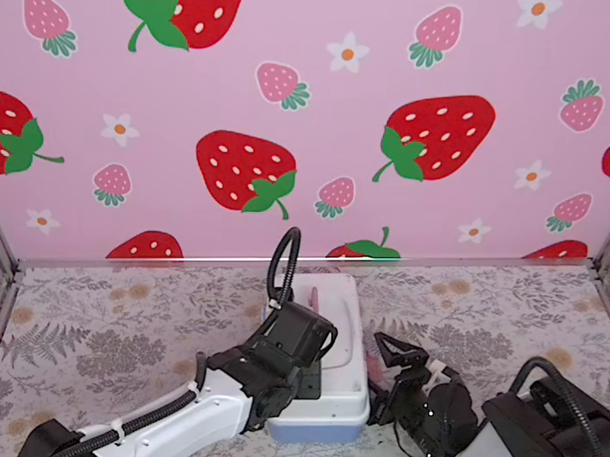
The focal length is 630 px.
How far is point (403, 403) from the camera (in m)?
0.92
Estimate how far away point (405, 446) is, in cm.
98.9
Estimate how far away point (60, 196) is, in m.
1.16
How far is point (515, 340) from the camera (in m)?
1.13
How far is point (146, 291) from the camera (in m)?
1.20
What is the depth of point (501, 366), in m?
1.09
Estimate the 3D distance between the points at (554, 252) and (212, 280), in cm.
69.2
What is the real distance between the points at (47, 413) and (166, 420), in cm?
55.5
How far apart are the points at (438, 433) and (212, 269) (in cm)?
57.6
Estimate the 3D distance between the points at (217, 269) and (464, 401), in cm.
57.9
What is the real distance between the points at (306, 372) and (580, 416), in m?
0.35
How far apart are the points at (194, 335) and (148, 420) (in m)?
0.59
